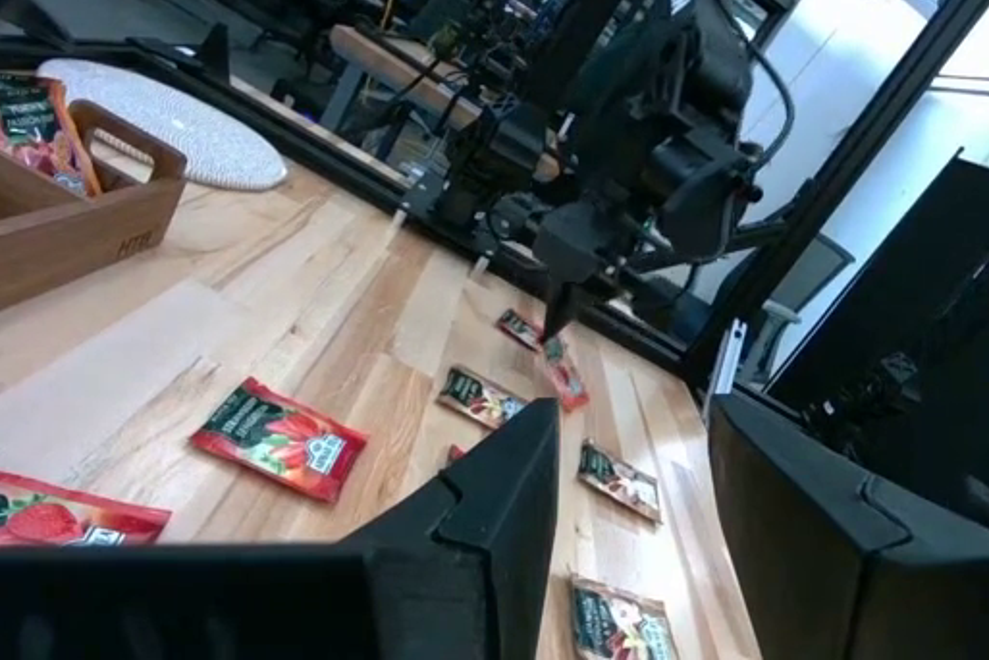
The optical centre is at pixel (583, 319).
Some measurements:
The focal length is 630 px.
> How far is the red sachet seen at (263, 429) from the closed-fingertip point along each camera axis (x right, y up, z backward)? Report x, y, z in centimeters, measured from the fingertips.
(-17.8, -3.9, -21.7)
